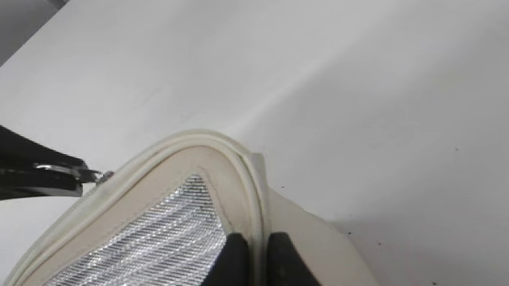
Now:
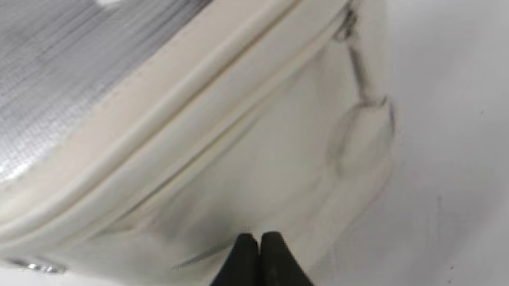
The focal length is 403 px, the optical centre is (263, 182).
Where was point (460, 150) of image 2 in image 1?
out of view
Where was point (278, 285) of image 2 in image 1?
on the gripper
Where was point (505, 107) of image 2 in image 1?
out of view
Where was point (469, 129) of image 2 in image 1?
out of view
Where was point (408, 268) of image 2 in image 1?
out of view
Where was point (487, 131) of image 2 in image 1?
out of view
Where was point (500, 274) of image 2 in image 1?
out of view
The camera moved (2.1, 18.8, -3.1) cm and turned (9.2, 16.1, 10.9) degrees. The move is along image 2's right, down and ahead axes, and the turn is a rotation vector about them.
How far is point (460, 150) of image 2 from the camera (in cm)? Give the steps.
In image 1: out of view, so can't triangulate
Depth by eye ≈ 20.6 cm
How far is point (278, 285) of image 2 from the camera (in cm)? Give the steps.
In image 1: it moves with the camera, so can't triangulate
Depth by eye ≈ 8.8 cm
